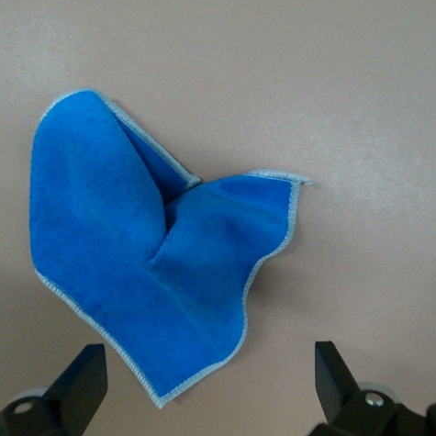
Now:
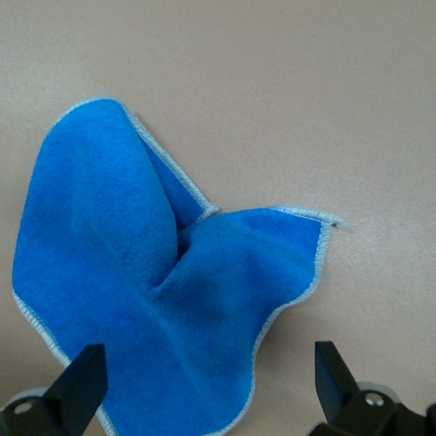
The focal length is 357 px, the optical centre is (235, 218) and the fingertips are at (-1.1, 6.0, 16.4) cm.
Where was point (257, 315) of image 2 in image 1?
[242, 267]
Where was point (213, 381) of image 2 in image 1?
[211, 324]
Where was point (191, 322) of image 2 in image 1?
[184, 283]
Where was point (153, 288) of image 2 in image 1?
[149, 261]
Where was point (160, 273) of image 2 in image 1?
[153, 248]
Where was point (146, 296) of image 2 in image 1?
[144, 267]
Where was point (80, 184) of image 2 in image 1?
[74, 174]
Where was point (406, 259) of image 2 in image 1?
[368, 206]
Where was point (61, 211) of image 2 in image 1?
[63, 197]
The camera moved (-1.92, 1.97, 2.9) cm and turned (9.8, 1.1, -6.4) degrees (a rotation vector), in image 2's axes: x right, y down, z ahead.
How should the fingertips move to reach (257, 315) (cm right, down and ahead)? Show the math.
Same point in image 1: (242, 267)
Lens distortion: small
Without the rotation = (242, 267) rotated by (-9.8, -1.1, 6.4) degrees = (226, 331)
Shift in x = 226 - 257 = -31 px
Pixels from centre = 226 - 235 = -9 px
Depth = (focal length · move right - pixels from centre · move ahead) / shift = (357 · (-1.92) - (-9) · 2.9) / (-31) = (-685.44 - (-26.1)) / (-31) = -659.34 / (-31) = 21.3 cm
Right of the camera = (x - centre x) · depth / focal length = (257 - 235) · 21.3 / 357 = 1.3 cm
Down from the camera = (y - centre y) · depth / focal length = (315 - 218) · 21.3 / 357 = 5.8 cm
Offset = (right, down, depth) - fingertips = (1.3, 5.8, 21.3) - (-1.1, 6.0, 16.4) = (2.4, -0.2, 4.9) cm
Between the fingers? no
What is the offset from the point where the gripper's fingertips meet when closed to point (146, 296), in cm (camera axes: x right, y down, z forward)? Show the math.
Same point in image 1: (144, 267)
Lens distortion: small
Without the rotation = (144, 267) rotated by (-9.8, -1.1, 6.4) degrees = (125, 320)
Shift in y = 320 - 296 = 24 px
Pixels from centre = 320 - 218 = 102 px
Depth = (focal length · move down - pixels from centre · move ahead) / shift = (357 · 1.97 - 102 · 2.9) / 24 = (703.29 - 295.8) / 24 = 407.49 / 24 = 17.0 cm
Right of the camera = (x - centre x) · depth / focal length = (146 - 235) · 17.0 / 357 = -4.2 cm
Down from the camera = (y - centre y) · depth / focal length = (296 - 218) · 17.0 / 357 = 3.7 cm
Offset = (right, down, depth) - fingertips = (-4.2, 3.7, 17.0) - (-1.1, 6.0, 16.4) = (-3.1, -2.3, 0.6) cm
Between the fingers? no
